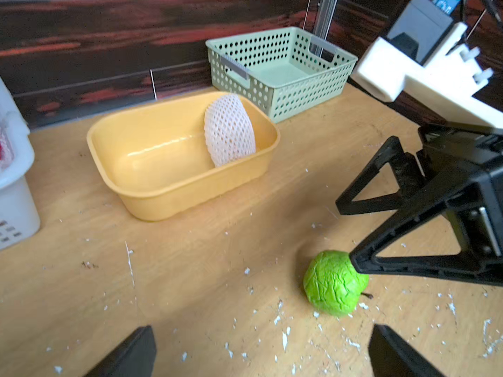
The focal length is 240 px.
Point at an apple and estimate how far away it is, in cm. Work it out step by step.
Position in the image: (336, 283)
Endpoints: (318, 310), (348, 255)
Size in the image = √((348 − 318)² + (310 − 255)²) = 63 px
Real size ≈ 6.2 cm
Depth = focal length × real size ÷ size in the image = 240 × 6.2 ÷ 63 = 23.6 cm
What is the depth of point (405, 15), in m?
0.136
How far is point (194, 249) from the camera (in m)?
0.292
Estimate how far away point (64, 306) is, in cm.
23.5
